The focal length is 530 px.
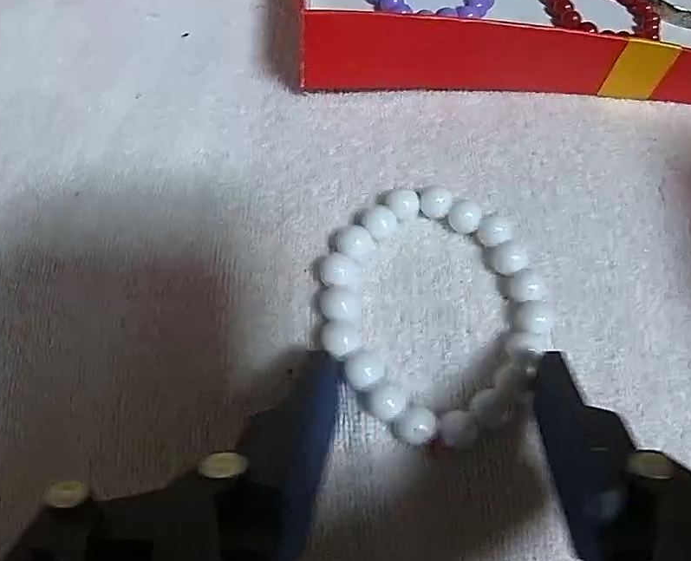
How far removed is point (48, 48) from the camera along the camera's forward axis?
0.19m

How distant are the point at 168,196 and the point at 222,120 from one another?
0.03 m

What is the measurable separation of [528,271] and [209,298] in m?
0.09

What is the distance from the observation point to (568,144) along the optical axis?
167 millimetres

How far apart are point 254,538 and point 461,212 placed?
10.9 cm

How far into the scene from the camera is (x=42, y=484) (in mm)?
114

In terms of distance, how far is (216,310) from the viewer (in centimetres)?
13.8

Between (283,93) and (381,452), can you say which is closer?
(381,452)

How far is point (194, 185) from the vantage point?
157 millimetres

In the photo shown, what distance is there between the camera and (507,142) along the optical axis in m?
0.17

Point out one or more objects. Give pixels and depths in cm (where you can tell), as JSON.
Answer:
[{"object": "white round-bead bracelet", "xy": [432, 315]}, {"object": "pale pink towel", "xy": [41, 156], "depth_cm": 16.1}]

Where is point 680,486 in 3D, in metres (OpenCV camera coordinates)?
(0.051, 0.034, 0.067)

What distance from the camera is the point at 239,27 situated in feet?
0.65

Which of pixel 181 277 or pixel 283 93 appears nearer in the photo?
pixel 181 277

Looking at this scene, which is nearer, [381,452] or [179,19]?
[381,452]

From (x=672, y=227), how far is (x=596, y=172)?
0.105ft

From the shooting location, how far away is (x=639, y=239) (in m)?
0.15

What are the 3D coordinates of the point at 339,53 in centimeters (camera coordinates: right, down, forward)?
(-0.4, -7.3, 16.1)
